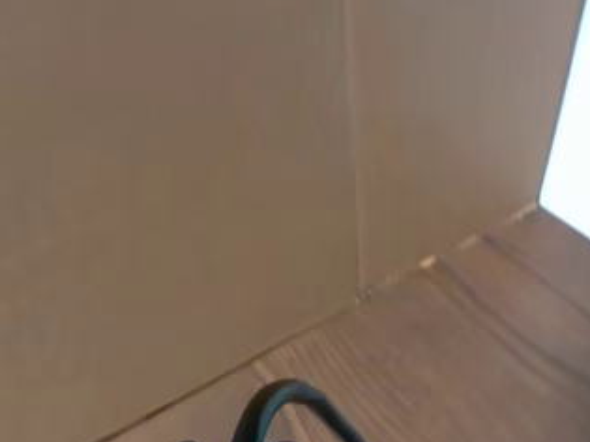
1. If I'm looking through this camera, how far away is the spot at (148, 422)?
About 51.4 cm.
2. Checking: how far is the spot at (532, 324) from the spot at (135, 135)?
About 38.9 cm.
3. quick check: the spot at (44, 379) or the spot at (135, 135) closer to cam?
The spot at (135, 135).
4. How much is the distance from the spot at (44, 379) to the spot at (148, 422)?
About 11.7 cm.
5. How far away from the viewer does the spot at (135, 115) sit?
About 35.4 cm.
6. What distance separates the spot at (135, 115) from the spot at (369, 281)?
About 30.7 cm.
